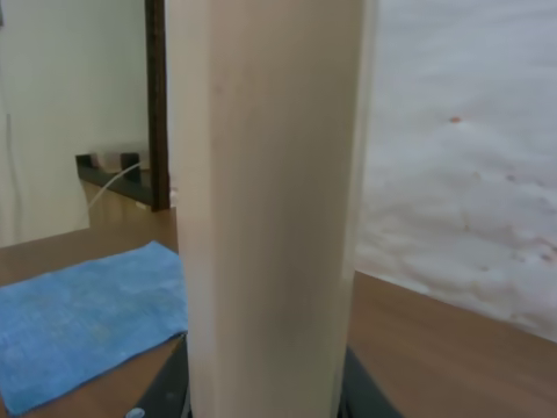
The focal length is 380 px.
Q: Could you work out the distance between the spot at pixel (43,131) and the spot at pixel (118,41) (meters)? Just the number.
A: 0.51
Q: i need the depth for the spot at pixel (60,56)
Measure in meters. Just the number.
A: 1.49
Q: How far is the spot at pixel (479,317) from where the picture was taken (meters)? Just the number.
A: 0.51
